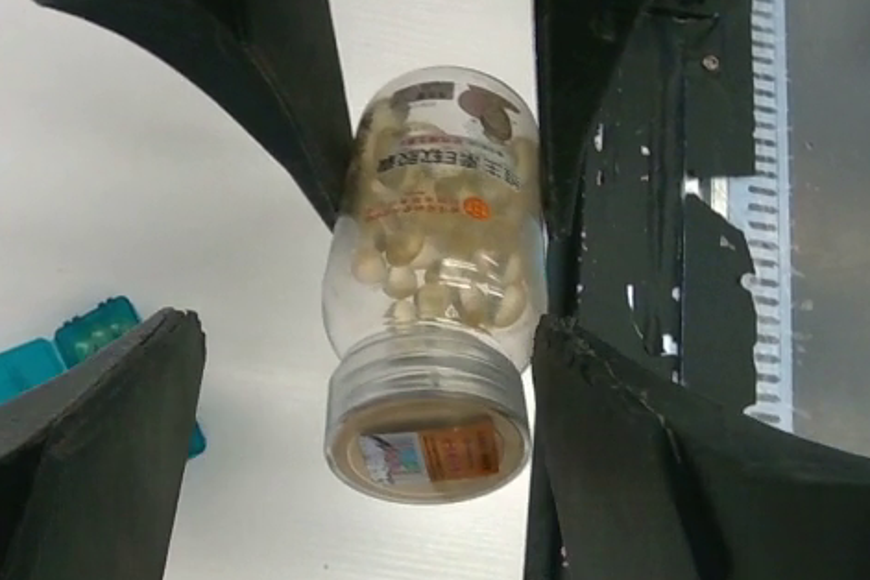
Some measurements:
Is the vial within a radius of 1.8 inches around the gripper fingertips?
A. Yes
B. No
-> A.
